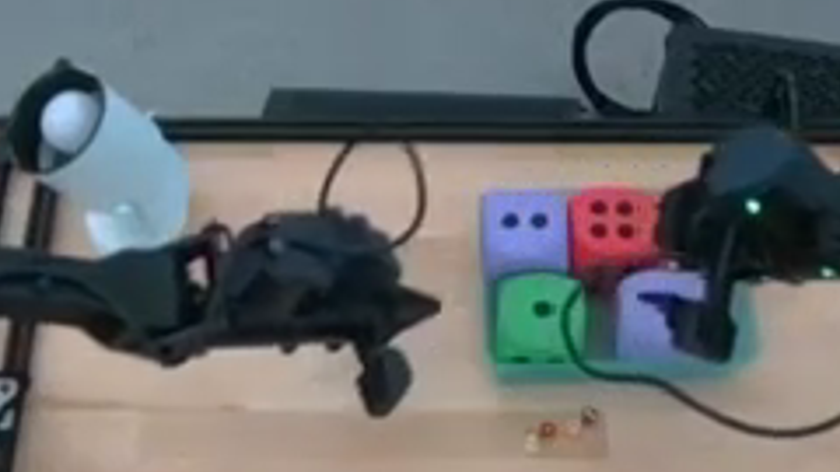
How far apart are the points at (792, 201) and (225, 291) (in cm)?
39.9
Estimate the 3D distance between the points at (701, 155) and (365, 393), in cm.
32.6
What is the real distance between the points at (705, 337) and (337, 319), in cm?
28.3
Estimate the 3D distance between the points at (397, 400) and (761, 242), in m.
0.299
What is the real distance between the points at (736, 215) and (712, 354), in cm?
10.9
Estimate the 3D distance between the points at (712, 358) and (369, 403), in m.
0.267
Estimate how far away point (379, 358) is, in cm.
86.0
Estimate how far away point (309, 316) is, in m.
0.855
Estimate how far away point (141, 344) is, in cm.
79.4
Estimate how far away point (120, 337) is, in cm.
79.3
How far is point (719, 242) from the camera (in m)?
0.822
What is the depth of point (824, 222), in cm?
75.2
